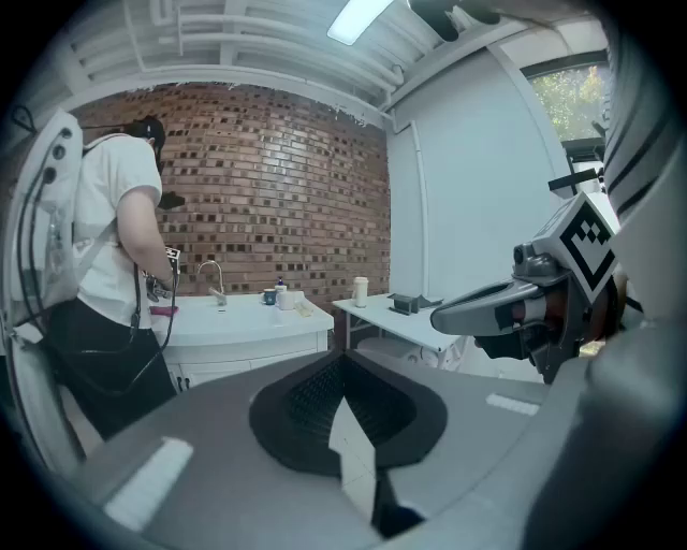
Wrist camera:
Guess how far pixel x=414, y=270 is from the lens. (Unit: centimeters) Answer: About 128.6 centimeters
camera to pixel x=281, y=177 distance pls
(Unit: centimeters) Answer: About 96.6 centimeters
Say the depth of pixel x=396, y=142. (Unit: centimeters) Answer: About 130.6 centimeters
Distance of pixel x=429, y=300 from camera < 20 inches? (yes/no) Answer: No
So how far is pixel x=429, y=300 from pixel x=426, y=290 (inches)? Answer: About 7.3 inches
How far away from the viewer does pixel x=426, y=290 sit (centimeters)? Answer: About 115.9 centimeters
